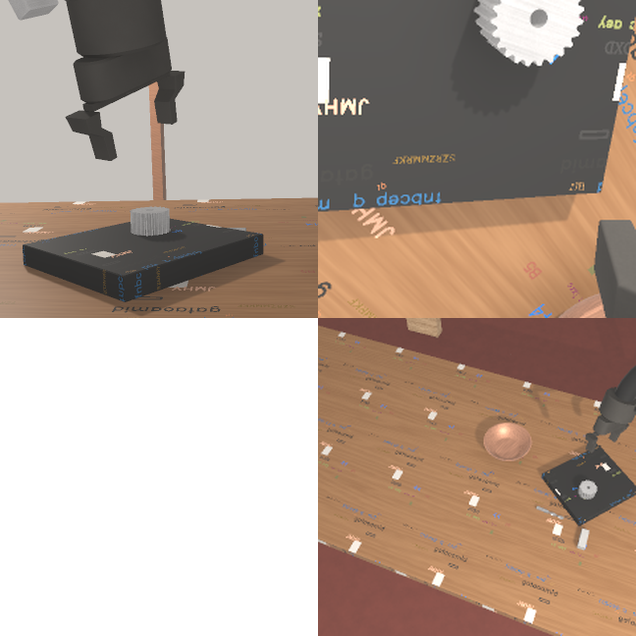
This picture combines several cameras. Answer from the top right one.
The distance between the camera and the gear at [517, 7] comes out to 20.6 cm.
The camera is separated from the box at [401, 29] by 21.9 cm.
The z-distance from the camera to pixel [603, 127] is 27.3 cm.
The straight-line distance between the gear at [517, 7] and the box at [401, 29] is 5.0 cm.
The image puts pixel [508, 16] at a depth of 20.6 cm.
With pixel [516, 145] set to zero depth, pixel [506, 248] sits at 5.4 cm.
